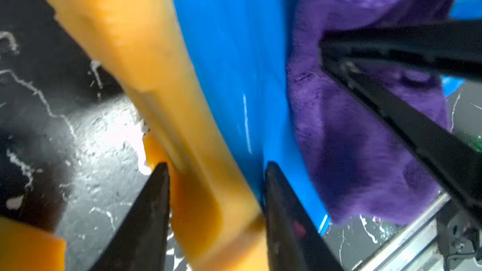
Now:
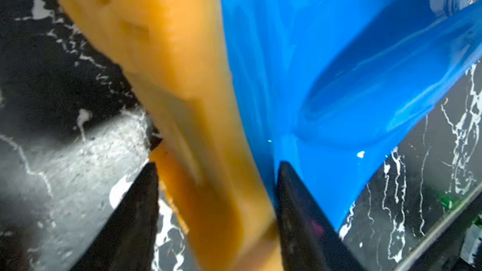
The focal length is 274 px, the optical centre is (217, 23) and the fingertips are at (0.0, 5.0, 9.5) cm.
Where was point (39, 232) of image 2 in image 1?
[67, 170]
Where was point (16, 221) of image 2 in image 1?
[45, 160]
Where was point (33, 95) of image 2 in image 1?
[46, 43]
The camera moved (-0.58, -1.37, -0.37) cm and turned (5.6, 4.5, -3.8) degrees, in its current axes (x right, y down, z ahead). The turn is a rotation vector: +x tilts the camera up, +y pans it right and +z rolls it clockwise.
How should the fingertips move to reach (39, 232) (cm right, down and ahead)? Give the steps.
Match in image 1: (67, 170)
Lens distortion: small
With the camera's turn undone = (67, 170) rotated by (-5.6, -4.5, 3.8) degrees = (16, 203)
Shift in y = 203 - 232 = -29 px
Pixels from centre = 203 - 23 = 180 px
Depth = (focal length × move down - pixels from centre × move ahead) / shift = (274 × (-1.37) - 180 × (-0.37)) / (-29) = (-375.38 - (-66.6)) / (-29) = -308.78 / (-29) = 10.6 cm
Right of the camera ≈ -6.9 cm
Down from the camera ≈ 7.6 cm
Offset = (right, down, depth) - fingertips = (-6.9, 7.6, 10.6) - (0.0, 5.0, 9.5) = (-6.9, 2.6, 1.1) cm
If I closed now, would that point be between the fingertips? no
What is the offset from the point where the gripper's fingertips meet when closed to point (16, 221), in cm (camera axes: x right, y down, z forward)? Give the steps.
Match in image 1: (45, 160)
Lens distortion: small
With the camera's turn undone = (45, 160) rotated by (-5.6, -4.5, 3.8) degrees = (-9, 191)
Shift in y = 191 - 221 = -30 px
Pixels from centre = 191 - 23 = 168 px
Depth = (focal length × move down - pixels from centre × move ahead) / shift = (274 × (-1.37) - 168 × (-0.37)) / (-30) = (-375.38 - (-62.16)) / (-30) = -313.22 / (-30) = 10.4 cm
Right of the camera ≈ -7.7 cm
Down from the camera ≈ 7.1 cm
Offset = (right, down, depth) - fingertips = (-7.7, 7.1, 10.4) - (0.0, 5.0, 9.5) = (-7.7, 2.1, 0.9) cm
If I closed now, would that point be between the fingertips? no
